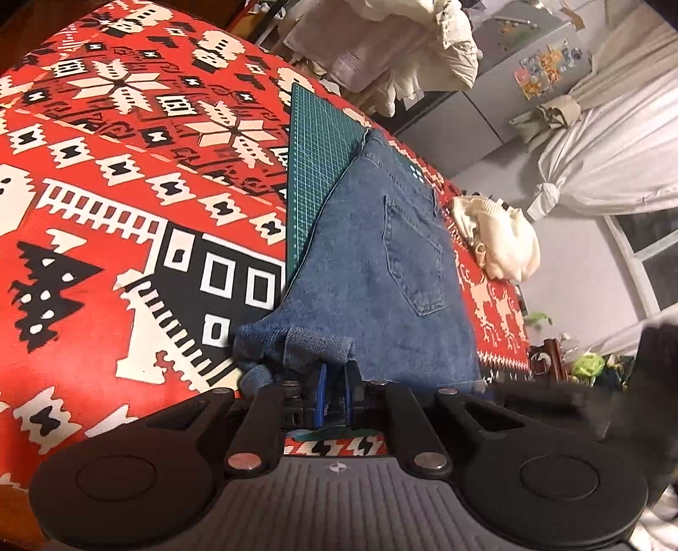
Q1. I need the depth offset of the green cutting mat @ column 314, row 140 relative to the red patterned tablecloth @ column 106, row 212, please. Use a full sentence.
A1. From the camera, the green cutting mat @ column 314, row 140 is more distant than the red patterned tablecloth @ column 106, row 212 by 192 millimeters.

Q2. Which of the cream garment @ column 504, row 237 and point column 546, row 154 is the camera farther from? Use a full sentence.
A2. Comparing point column 546, row 154 and the cream garment @ column 504, row 237, the more distant object is point column 546, row 154.

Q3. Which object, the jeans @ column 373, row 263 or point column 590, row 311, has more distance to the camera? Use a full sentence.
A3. When the jeans @ column 373, row 263 and point column 590, row 311 are compared by camera distance, the farther is point column 590, row 311.

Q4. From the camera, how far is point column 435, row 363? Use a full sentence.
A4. From the lens, point column 435, row 363 is about 310 millimeters away.

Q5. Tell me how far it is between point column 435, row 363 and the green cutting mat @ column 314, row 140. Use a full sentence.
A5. In the real scene, point column 435, row 363 and the green cutting mat @ column 314, row 140 are separated by 290 millimeters, point to point.

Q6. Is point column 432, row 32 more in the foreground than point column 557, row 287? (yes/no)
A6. Yes.

